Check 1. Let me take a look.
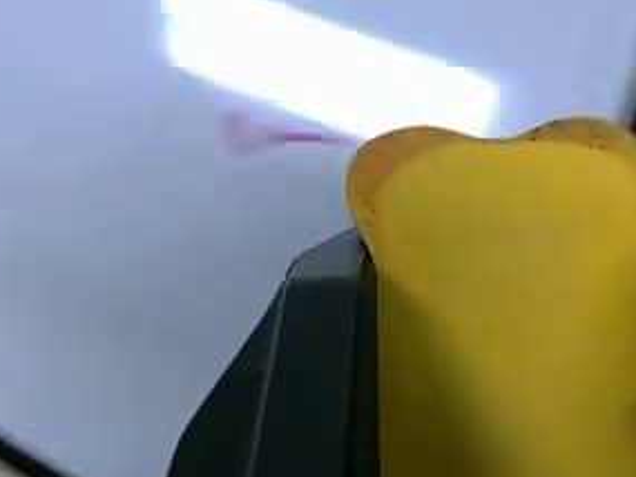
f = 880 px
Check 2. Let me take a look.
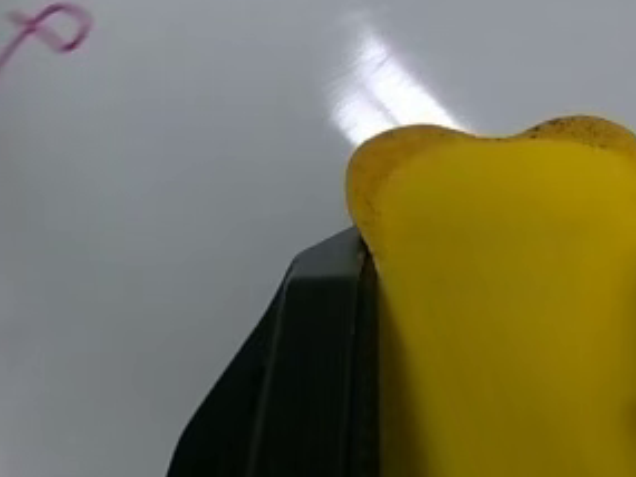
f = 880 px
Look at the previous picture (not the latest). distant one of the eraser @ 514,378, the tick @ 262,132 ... The tick
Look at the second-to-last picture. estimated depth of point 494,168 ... 3.5 inches
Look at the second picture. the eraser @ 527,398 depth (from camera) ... 3.2 inches
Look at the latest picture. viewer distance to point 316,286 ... 3.3 inches
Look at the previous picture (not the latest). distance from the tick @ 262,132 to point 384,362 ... 3.2 inches
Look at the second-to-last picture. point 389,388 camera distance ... 3.3 inches
